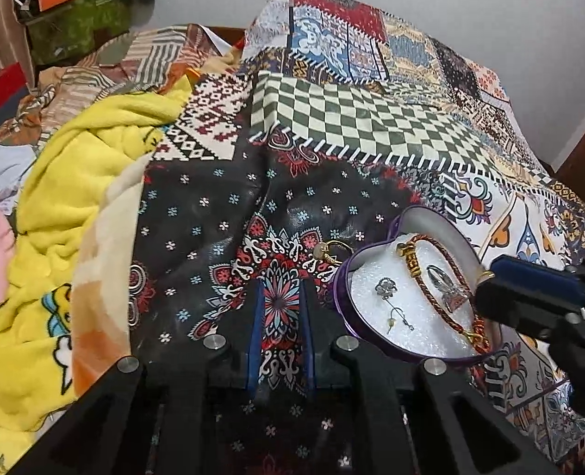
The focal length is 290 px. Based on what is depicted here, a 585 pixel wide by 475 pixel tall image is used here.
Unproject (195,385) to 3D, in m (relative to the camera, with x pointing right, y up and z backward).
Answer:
(-0.025, -0.039, -0.063)

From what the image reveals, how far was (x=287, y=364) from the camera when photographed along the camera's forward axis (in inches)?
5.05

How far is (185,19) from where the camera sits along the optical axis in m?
1.090

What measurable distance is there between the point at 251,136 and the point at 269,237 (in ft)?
0.299

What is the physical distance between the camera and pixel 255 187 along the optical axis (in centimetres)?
17.8

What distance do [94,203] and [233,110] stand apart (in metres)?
0.160

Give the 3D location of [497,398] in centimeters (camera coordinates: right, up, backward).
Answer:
(12.9, -10.5, -12.3)

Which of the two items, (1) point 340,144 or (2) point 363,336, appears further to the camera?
(1) point 340,144

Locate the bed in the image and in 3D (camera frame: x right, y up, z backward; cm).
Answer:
(377, 126), at (7.7, 9.8, -23.4)

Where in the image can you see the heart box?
(413, 289)

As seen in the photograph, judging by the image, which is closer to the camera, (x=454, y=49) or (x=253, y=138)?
(x=253, y=138)

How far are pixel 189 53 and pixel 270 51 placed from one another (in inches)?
18.31

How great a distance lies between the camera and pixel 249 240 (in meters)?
0.155

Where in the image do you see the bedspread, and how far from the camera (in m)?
[266,214], 0.166 m

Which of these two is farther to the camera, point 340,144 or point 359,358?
point 340,144

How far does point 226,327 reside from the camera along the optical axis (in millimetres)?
90

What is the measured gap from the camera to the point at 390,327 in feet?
0.405

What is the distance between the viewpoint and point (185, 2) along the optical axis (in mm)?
999

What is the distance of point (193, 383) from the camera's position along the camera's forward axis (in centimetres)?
6.4

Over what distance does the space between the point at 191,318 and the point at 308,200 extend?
0.102 meters
